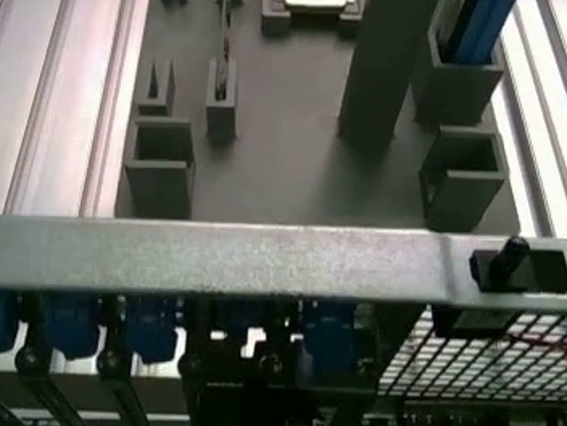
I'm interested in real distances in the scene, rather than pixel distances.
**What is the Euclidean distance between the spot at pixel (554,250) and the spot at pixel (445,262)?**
2.4 centimetres

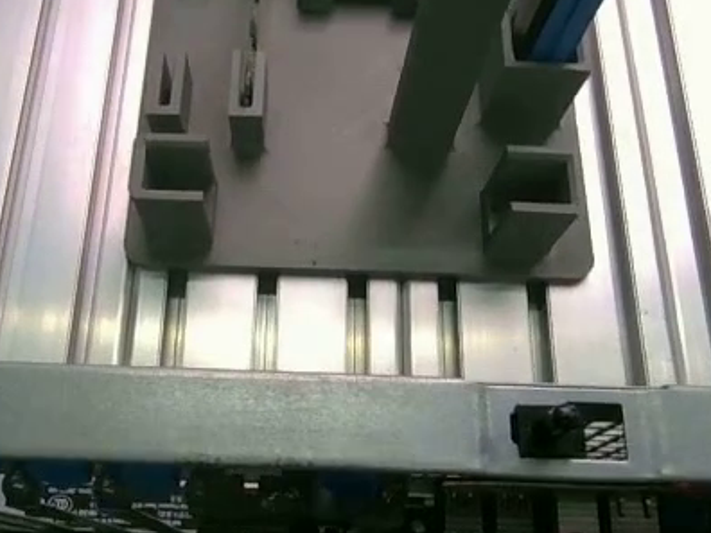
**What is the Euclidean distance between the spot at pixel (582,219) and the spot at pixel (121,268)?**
21.0 centimetres

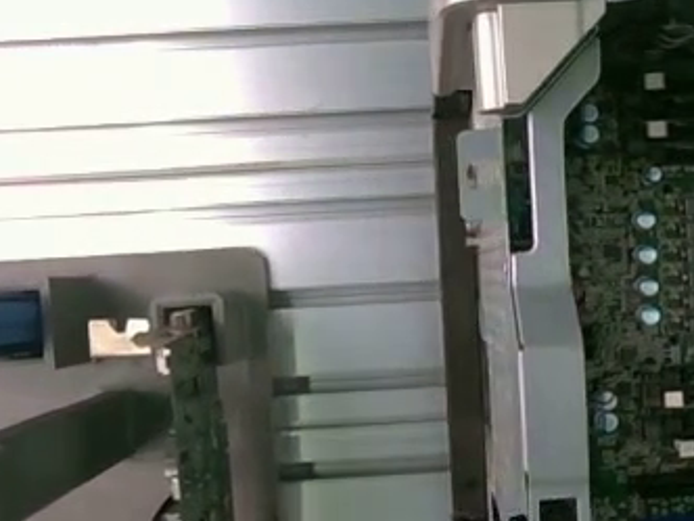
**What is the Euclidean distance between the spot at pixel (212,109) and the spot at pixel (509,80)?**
20.7 centimetres

